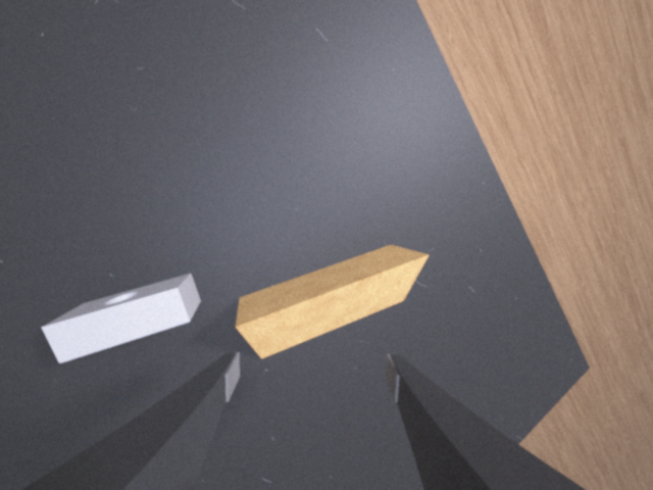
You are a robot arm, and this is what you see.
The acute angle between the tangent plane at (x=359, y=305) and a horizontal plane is 43 deg.
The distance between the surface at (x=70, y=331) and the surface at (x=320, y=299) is 12.8 centimeters.
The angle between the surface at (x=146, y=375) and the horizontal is 0 deg.
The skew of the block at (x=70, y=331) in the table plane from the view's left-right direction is 14 deg.
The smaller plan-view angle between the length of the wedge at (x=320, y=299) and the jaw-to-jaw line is 17 deg.
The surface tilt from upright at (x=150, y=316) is 90 deg.
